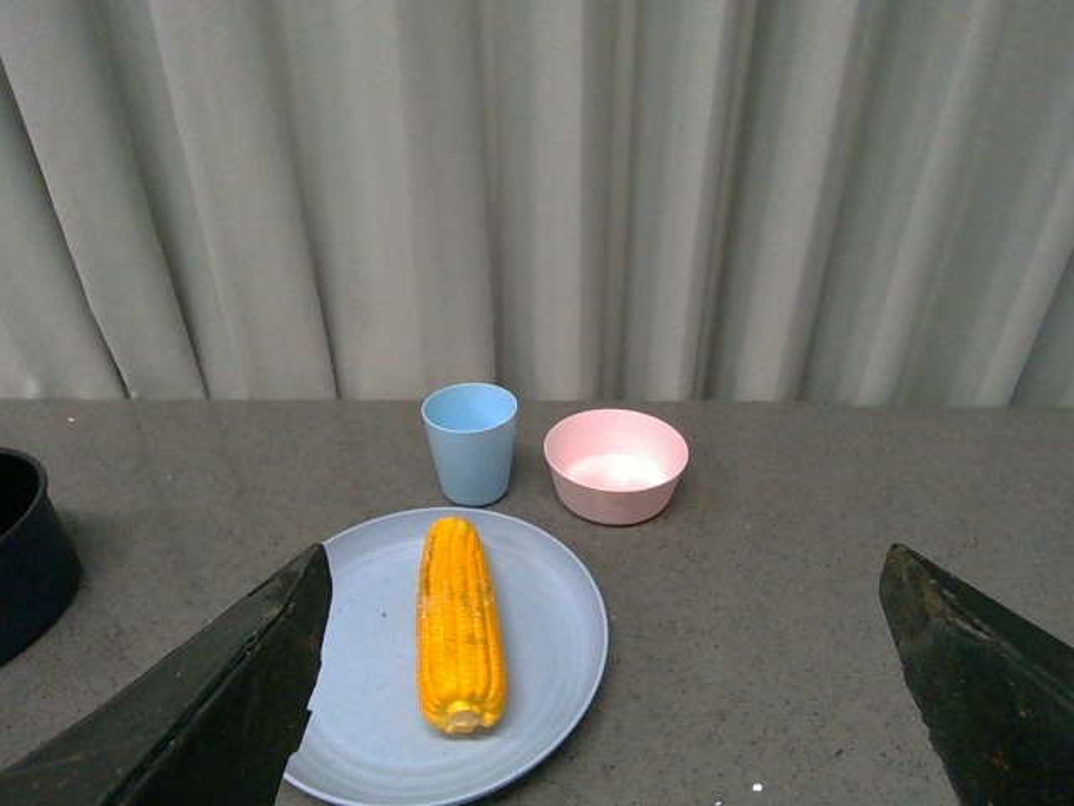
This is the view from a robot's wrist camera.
Operator: Let's figure out how wide the corn is. Use centimetres. Leave out the unit.
Robot: 4.9
Operator: Tell me the distance from the viewpoint to the corn. Use centimetres. Leave out the unit.
Robot: 38.8
